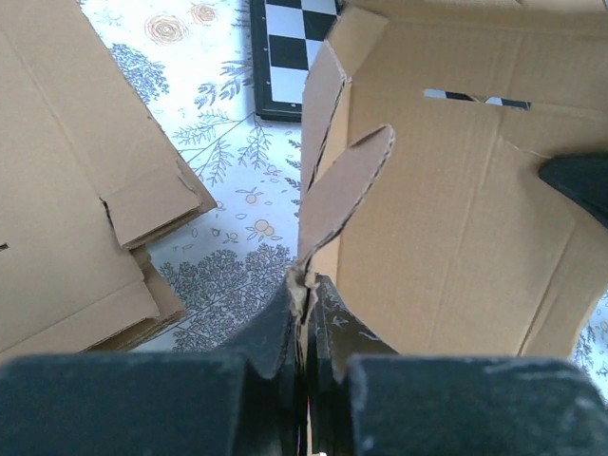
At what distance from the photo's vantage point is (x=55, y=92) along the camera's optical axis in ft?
0.981

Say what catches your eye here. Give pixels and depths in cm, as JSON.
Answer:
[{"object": "box", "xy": [471, 219], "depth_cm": 22.7}]

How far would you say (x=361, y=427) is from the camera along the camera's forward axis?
1.19 inches

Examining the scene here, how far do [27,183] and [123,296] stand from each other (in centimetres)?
10.6

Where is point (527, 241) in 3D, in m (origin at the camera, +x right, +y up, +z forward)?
(0.122, -0.007, 0.218)

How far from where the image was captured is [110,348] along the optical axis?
0.759 ft

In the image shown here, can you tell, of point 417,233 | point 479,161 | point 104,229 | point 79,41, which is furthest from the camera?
point 79,41

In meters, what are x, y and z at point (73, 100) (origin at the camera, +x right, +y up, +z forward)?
(-0.166, 0.092, 0.299)

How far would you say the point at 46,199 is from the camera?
274mm

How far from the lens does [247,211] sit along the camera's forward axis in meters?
0.332

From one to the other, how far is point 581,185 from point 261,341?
178 millimetres

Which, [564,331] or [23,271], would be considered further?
[23,271]

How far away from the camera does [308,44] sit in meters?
0.380

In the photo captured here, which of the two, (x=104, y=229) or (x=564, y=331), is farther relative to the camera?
(x=104, y=229)

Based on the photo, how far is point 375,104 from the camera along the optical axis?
21.9 cm

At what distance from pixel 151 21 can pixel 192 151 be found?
0.133 m

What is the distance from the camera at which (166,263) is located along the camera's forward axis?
0.992 ft

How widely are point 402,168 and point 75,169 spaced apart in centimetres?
22.0
